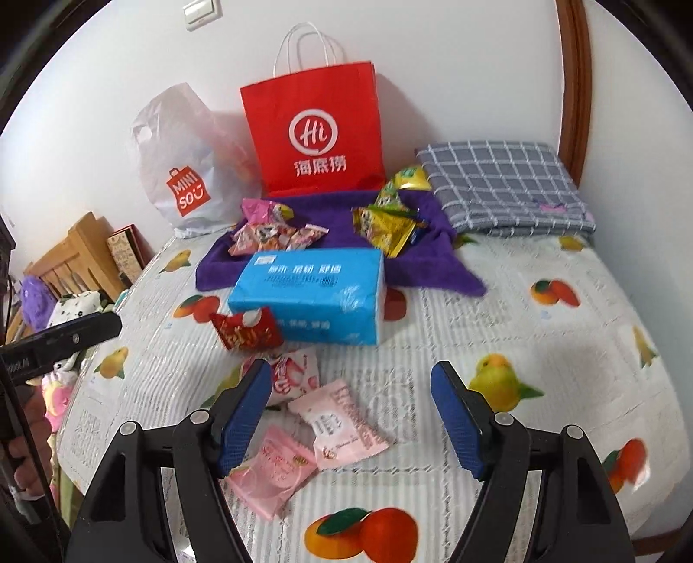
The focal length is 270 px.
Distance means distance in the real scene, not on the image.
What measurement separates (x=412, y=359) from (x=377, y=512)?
0.145m

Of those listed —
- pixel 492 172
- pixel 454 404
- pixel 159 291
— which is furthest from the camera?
pixel 492 172

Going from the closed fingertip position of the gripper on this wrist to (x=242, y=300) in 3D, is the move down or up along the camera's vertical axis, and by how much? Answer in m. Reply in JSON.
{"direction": "up", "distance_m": 0.031}

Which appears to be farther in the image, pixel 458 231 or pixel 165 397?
pixel 458 231

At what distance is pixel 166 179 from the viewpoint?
0.403 m

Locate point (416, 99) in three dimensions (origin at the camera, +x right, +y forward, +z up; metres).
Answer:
(0.128, 0.422, 0.395)

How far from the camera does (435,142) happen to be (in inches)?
19.05

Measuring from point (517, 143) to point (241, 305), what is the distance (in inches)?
23.67

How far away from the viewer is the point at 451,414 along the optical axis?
0.278 ft

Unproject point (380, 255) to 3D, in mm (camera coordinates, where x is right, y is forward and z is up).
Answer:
(29, 274, 41)

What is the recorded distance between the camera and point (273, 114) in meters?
0.364

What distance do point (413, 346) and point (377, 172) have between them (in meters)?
0.325

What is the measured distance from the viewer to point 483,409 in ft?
0.242

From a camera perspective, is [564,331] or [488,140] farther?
[488,140]

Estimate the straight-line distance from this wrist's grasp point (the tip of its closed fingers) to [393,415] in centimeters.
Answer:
10.6

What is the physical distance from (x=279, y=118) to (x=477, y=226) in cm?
36.9

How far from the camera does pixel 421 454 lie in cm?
17.8

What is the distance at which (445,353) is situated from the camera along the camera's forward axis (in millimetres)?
245

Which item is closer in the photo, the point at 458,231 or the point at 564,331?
the point at 564,331

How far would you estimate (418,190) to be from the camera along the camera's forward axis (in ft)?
1.426

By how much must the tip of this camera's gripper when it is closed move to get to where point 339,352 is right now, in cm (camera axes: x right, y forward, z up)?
(-1.5, 13.2, -2.1)

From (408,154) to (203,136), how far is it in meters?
0.414

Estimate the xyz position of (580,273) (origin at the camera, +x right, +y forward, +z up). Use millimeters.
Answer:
(341, 292, 32)

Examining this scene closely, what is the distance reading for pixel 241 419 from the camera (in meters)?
0.076

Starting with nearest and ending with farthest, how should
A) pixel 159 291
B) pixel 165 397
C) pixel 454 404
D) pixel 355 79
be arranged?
pixel 454 404 < pixel 165 397 < pixel 355 79 < pixel 159 291

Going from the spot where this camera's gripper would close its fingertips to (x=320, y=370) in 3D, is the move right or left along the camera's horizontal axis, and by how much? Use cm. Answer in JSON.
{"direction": "left", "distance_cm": 3.3}

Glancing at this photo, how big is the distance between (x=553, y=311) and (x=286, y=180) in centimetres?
48.2
